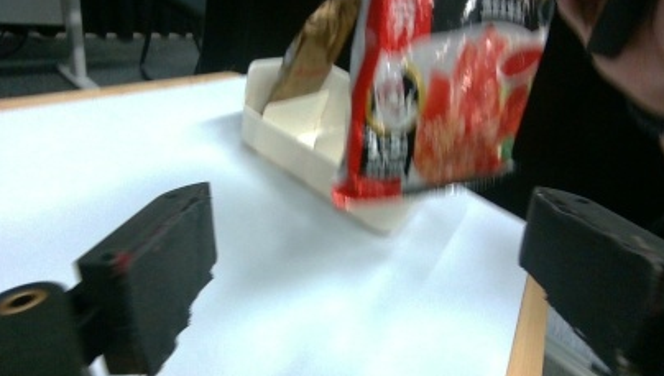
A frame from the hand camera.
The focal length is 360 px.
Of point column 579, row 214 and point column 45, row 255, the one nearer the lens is point column 579, row 214.
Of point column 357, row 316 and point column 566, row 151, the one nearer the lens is point column 357, row 316.
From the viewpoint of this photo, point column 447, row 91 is 8.2in away.
